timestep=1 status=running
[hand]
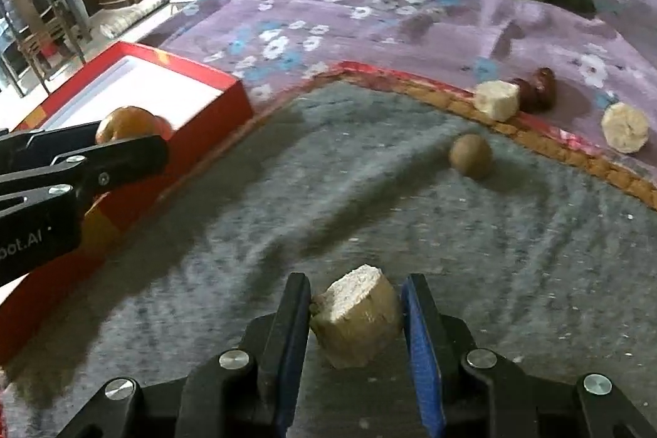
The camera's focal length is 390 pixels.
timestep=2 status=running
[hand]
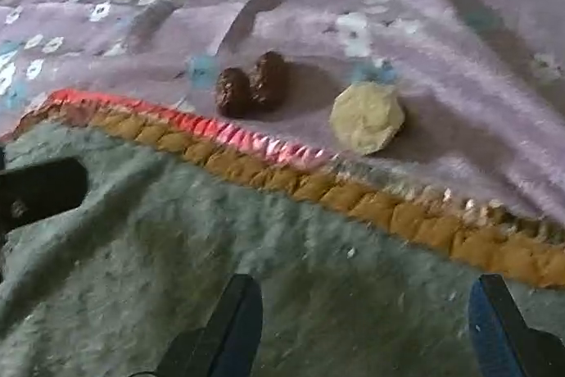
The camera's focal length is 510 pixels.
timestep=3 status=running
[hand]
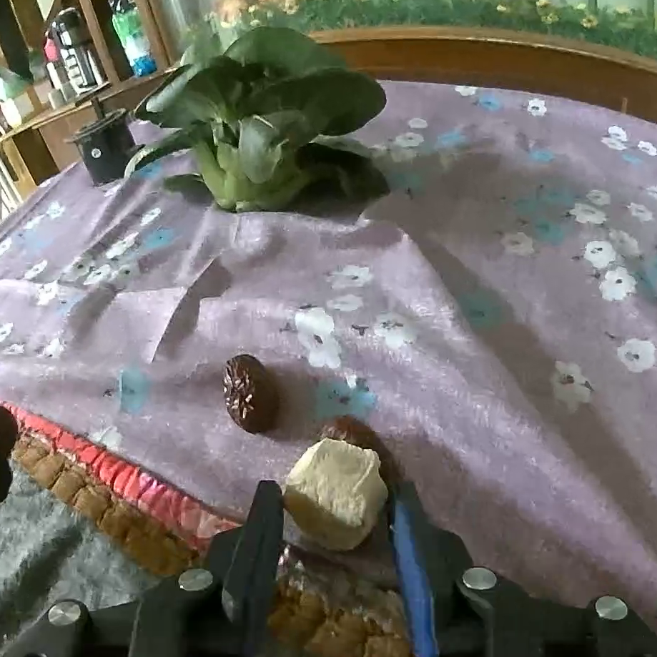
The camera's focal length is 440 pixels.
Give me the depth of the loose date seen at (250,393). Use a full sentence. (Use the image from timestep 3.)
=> The z-distance from the camera to the loose date seen at (250,393) is 15.3 centimeters.
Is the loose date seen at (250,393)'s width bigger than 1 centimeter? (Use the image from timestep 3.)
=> Yes.
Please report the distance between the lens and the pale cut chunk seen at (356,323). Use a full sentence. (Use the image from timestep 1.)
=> The distance between the lens and the pale cut chunk seen at (356,323) is 10.3 centimeters.
